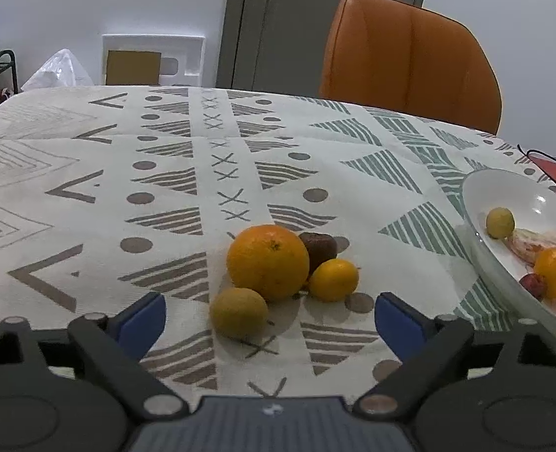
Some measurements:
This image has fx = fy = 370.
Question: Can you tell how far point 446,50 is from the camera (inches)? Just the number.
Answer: 27.6

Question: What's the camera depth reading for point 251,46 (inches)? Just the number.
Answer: 58.6

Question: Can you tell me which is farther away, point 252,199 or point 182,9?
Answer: point 182,9

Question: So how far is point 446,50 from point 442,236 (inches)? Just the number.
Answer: 25.5

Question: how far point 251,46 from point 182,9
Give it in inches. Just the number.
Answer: 13.8

